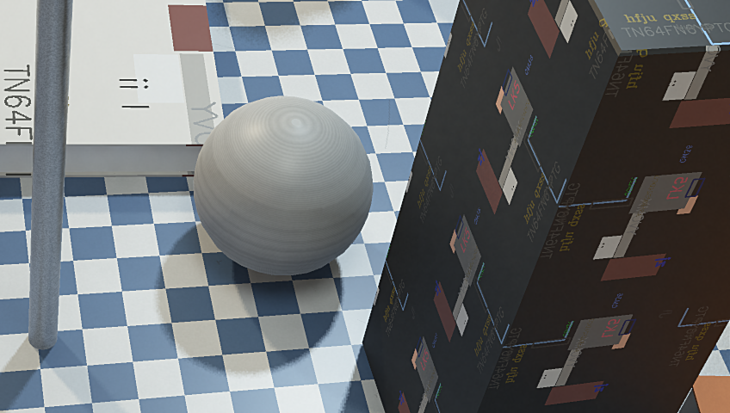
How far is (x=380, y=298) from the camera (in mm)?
460

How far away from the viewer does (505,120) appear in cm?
35.8

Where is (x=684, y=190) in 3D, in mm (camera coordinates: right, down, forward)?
(72, -4, 343)

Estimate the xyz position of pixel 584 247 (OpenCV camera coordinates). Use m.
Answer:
(0.050, 0.009, 0.349)

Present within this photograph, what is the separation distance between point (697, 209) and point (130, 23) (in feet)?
0.845

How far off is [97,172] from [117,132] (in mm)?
17

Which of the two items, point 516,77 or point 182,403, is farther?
point 182,403

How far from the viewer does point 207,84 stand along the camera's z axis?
0.527 metres

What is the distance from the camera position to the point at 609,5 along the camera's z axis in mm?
312

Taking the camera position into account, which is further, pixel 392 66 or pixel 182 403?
pixel 392 66

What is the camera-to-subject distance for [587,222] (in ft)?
1.121

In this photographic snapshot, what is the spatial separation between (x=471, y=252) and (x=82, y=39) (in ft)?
0.669

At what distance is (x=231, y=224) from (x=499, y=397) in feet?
0.371

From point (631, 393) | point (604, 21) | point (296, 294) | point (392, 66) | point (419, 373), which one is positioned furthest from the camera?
point (392, 66)

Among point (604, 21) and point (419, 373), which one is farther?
point (419, 373)

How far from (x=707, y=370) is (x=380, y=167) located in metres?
0.131

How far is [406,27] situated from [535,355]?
0.239 meters

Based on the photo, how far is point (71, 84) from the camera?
20.28 inches

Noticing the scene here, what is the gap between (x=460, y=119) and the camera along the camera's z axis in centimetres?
38.5

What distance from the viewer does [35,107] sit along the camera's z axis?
388 millimetres

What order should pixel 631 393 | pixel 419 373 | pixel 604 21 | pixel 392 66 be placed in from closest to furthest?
pixel 604 21
pixel 631 393
pixel 419 373
pixel 392 66

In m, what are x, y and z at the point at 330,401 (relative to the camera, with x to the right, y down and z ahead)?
(-0.011, 0.059, 0.465)

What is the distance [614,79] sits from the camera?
30.7 centimetres
